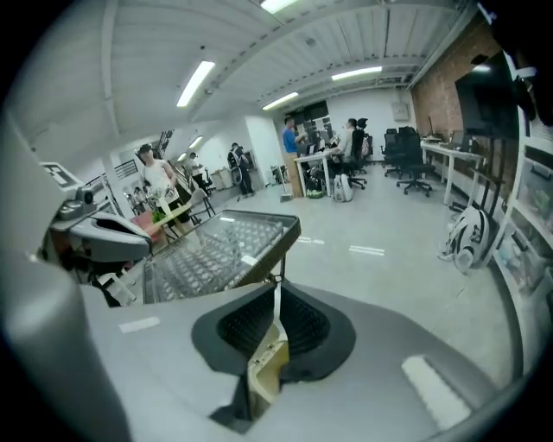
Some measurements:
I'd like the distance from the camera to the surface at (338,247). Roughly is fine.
About 1.17 m.
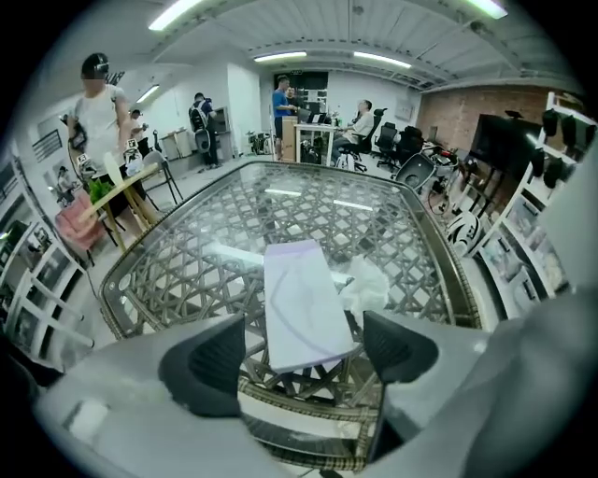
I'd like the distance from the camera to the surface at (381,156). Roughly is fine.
About 3.57 m.
